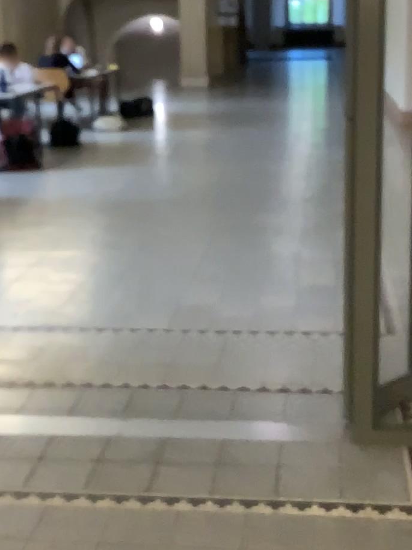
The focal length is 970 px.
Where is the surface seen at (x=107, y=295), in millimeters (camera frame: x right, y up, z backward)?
(-506, -107, -4984)

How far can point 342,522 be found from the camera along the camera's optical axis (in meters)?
2.87

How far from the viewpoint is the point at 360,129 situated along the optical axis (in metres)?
3.16

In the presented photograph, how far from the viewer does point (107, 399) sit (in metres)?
3.79

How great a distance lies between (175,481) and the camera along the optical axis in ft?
10.3

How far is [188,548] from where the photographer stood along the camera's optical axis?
2.75 metres

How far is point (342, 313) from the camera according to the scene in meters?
3.39

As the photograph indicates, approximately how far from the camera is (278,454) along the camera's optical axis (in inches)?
130

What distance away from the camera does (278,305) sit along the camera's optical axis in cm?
482

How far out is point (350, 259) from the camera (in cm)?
328
